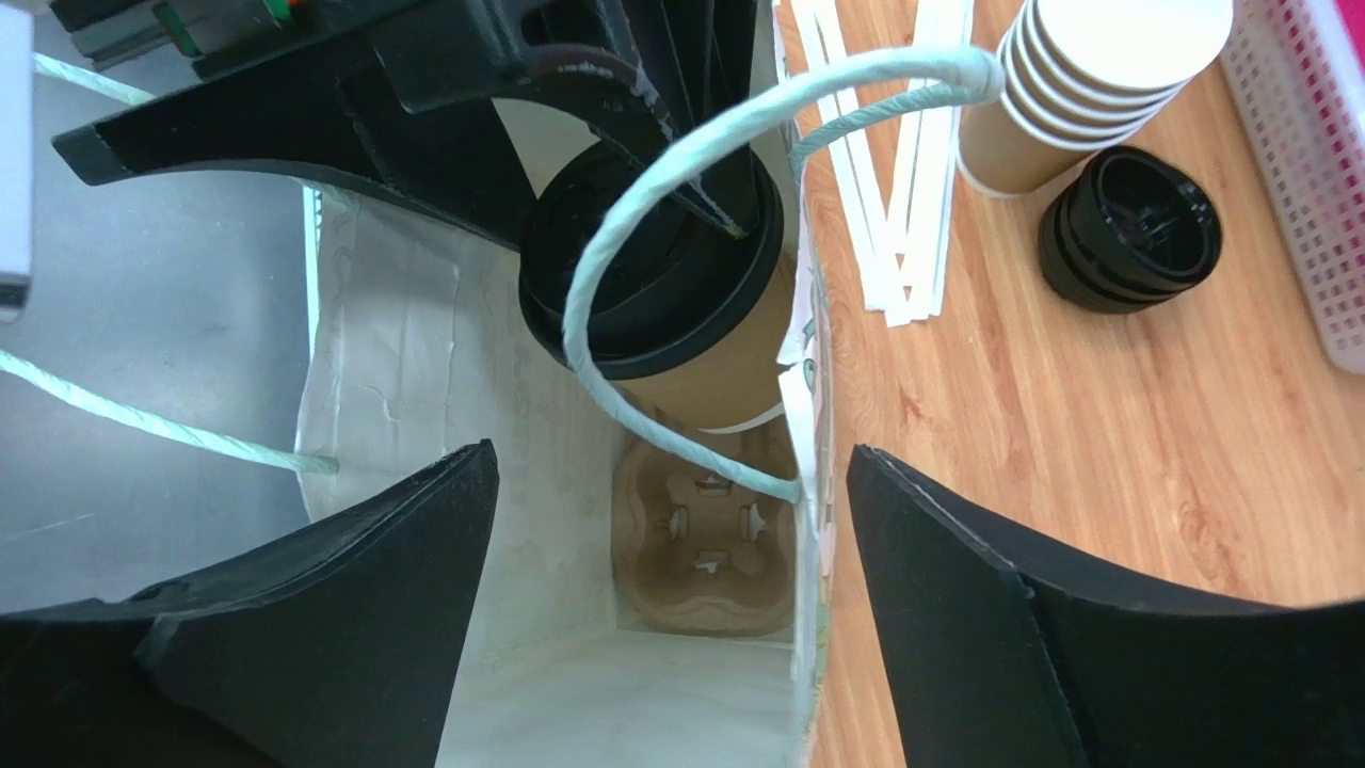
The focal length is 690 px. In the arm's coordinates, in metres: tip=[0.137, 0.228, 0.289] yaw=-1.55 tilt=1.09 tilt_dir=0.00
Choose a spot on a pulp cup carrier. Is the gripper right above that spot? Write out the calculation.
Pulp cup carrier: at (706, 553)
Spot straight below the gripper: (662, 502)
Gap right in the image ≈ 0.025 m
Gap up in the image ≈ -0.030 m
Image right, in the arm's axes = (cos(yaw), sin(yaw)) = (cos(-1.55), sin(-1.55)) = (0.021, -1.000)
Image up, in the arm's axes = (-sin(yaw), cos(yaw)) = (1.000, 0.021)
Move = gap right × image right + gap up × image up = 0.025 × (0.021, -1.000) + (-0.030) × (1.000, 0.021) = (-0.029, -0.026) m
Target = tip + move = (0.137, 0.228) + (-0.029, -0.026) = (0.108, 0.202) m
Distance to move = √((-0.029)² + (-0.026)²) = 0.039 m
Lined up (within 0.02 m)? 0.039 ≥ 0.02, so no
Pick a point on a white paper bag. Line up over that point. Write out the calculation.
White paper bag: at (410, 400)
Spot straight below the gripper: (662, 502)
Gap right in the image ≈ -0.081 m
Gap up in the image ≈ 0.025 m
Image right, in the arm's axes = (cos(yaw), sin(yaw)) = (cos(-1.55), sin(-1.55)) = (0.021, -1.000)
Image up, in the arm's axes = (-sin(yaw), cos(yaw)) = (1.000, 0.021)
Move = gap right × image right + gap up × image up = -0.081 × (0.021, -1.000) + 0.025 × (1.000, 0.021) = (0.023, 0.082) m
Target = tip + move = (0.137, 0.228) + (0.023, 0.082) = (0.160, 0.310) m
Distance to move = √(0.023² + 0.082²) = 0.085 m
Lined up before the move (within 0.02 m)? 0.085 ≥ 0.02, so no
